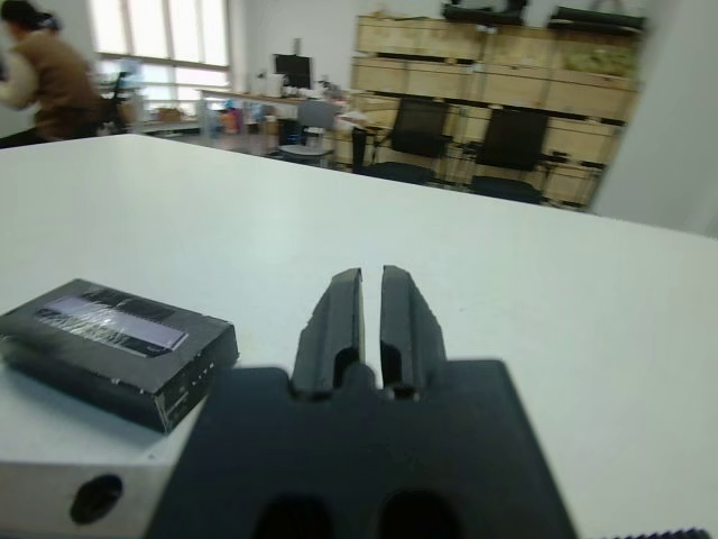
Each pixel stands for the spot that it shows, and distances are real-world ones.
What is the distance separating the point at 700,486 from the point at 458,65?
3.044 m

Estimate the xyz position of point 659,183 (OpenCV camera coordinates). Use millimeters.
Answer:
(1837, -665, 2087)

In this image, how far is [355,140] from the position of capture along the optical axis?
242.6 cm

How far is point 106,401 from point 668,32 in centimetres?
297.0

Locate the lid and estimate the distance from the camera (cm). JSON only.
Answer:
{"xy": [112, 320], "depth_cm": 17.9}

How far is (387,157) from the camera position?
274.6cm

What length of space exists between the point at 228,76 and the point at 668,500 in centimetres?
538.5

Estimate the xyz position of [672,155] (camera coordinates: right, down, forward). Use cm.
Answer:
(186.6, -81.9, 201.2)

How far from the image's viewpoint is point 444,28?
99.53 inches

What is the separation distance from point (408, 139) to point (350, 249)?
2.495 metres

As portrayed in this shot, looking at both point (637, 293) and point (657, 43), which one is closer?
point (637, 293)

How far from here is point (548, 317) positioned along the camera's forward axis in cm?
27.9

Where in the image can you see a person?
(46,72)

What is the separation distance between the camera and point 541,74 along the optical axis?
2.310 metres

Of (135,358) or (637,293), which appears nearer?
(135,358)

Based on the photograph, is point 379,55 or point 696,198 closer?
point 696,198

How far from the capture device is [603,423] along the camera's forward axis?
0.181m

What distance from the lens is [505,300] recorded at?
0.299 m

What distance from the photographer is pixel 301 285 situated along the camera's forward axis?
0.281 metres
